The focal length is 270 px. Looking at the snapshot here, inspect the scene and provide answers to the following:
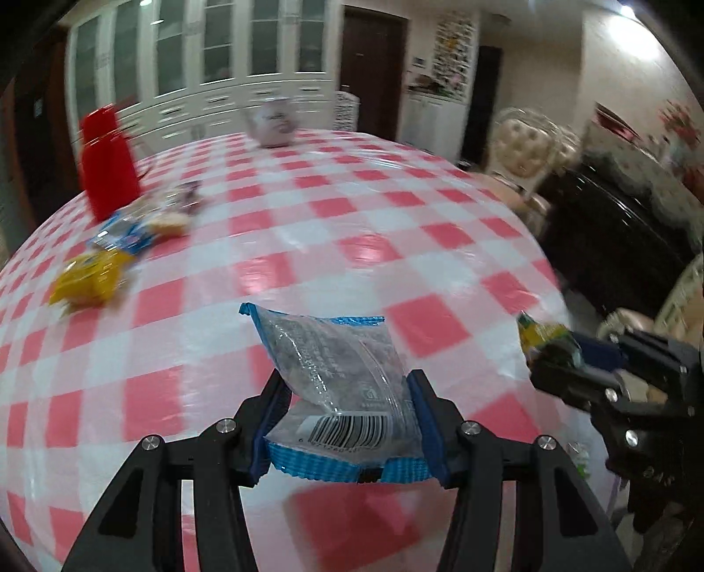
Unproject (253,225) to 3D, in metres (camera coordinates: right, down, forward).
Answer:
(-0.118, -0.097, 0.319)

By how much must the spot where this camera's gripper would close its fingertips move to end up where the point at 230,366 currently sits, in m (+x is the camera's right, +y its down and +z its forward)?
(-0.084, 0.011, 0.049)

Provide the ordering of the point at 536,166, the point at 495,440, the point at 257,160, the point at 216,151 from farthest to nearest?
the point at 536,166 → the point at 216,151 → the point at 257,160 → the point at 495,440

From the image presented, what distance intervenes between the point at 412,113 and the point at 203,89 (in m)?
2.56

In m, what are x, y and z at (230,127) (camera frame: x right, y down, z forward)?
(-0.939, -1.408, 1.719)

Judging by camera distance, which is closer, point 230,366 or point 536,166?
point 230,366

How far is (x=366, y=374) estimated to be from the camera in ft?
0.31

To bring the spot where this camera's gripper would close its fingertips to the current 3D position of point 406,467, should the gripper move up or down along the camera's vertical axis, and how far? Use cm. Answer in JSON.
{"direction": "down", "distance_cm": 2.4}

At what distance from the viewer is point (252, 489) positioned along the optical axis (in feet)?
0.40

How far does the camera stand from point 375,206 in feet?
1.20

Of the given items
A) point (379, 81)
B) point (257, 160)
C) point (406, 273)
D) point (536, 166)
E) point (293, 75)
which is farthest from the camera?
point (379, 81)

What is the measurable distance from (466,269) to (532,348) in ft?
0.56

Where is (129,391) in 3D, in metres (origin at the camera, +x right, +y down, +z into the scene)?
(-0.168, 0.069, 0.152)

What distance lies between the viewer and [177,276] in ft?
0.81

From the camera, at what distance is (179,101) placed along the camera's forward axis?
1369 mm

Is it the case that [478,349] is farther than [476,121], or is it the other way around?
[476,121]

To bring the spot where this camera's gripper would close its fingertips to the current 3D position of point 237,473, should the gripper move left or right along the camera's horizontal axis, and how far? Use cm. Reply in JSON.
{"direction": "left", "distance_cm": 3.1}

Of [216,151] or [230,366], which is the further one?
[216,151]

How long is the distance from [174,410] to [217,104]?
2.32 meters

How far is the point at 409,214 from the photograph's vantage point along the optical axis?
35.5 cm

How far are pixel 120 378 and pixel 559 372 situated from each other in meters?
0.30

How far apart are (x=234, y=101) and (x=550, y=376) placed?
2410mm

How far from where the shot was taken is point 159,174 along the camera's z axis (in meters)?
0.53

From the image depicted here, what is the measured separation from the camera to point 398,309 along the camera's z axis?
0.23 m

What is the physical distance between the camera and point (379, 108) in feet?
9.37

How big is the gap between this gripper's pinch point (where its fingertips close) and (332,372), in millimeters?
42

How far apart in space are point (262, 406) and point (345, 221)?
282 millimetres
